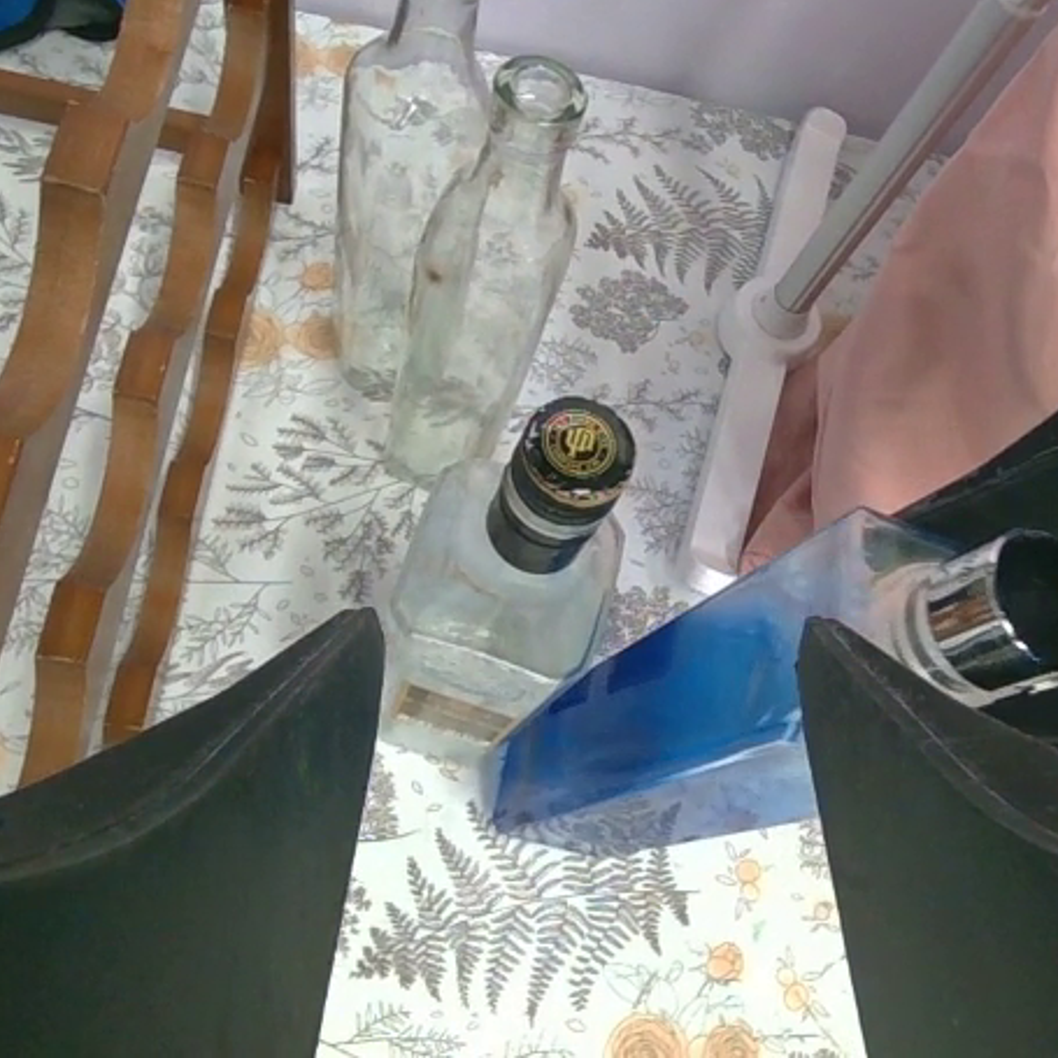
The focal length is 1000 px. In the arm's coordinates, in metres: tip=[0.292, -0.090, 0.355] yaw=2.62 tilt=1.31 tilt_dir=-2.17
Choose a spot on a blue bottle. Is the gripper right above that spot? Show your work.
Blue bottle: at (656, 756)
Where the gripper would land: (399, 859)
Error right in the picture ~ 0.056 m
Error up in the picture ~ 0.011 m
Picture right, in the arm's axes = (cos(yaw), sin(yaw)) = (cos(2.62), sin(2.62)) = (-0.867, 0.498)
Picture up, in the arm's axes = (-sin(yaw), cos(yaw)) = (-0.498, -0.867)
Move = error right * picture right + error up * picture up = 0.056 * (-0.867, 0.498) + 0.011 * (-0.498, -0.867) = (-0.054, 0.018) m
New position = tip + move = (0.292, -0.090) + (-0.054, 0.018) = (0.238, -0.072) m
Length of the move = sqrt((-0.054)**2 + 0.018**2) = 0.057 m
Lined up (within 0.02 m)? 0.057 >= 0.02, so no
